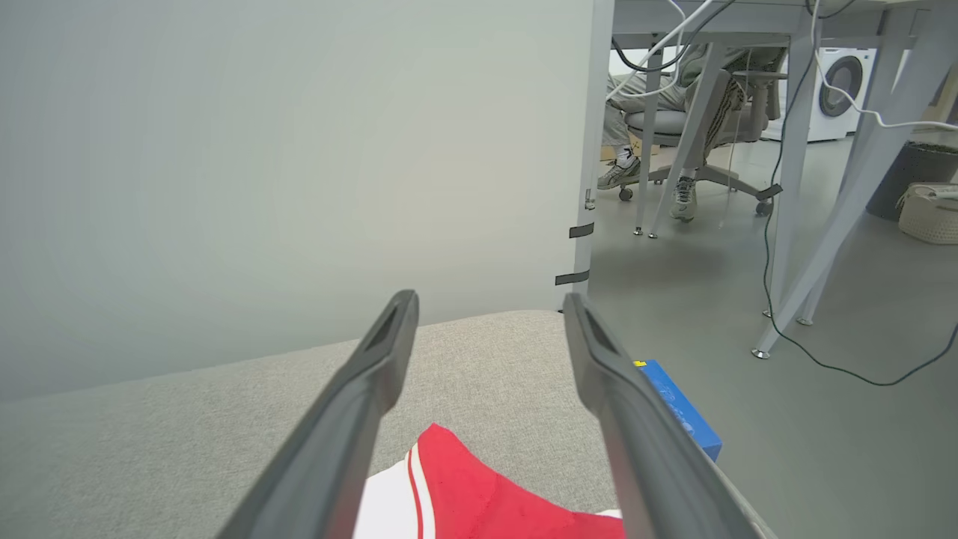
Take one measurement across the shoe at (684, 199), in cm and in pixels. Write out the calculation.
Real size ≈ 17.0 cm
Opposite edges: (680, 219), (690, 178)
Apparent size = √((690 − 680)² + (219 − 178)²) = 42 px
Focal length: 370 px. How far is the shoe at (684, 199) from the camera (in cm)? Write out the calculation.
Distance = focal length × real size ÷ apparent size = 370 × 17.0 ÷ 42 = 149.8 cm
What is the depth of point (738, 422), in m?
0.743
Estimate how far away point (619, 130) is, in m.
1.637
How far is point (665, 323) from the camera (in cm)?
102.0
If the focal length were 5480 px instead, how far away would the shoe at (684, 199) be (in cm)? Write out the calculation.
Distance = focal length × real size ÷ apparent size = 5480 × 17.0 ÷ 42 = 2218.1 cm
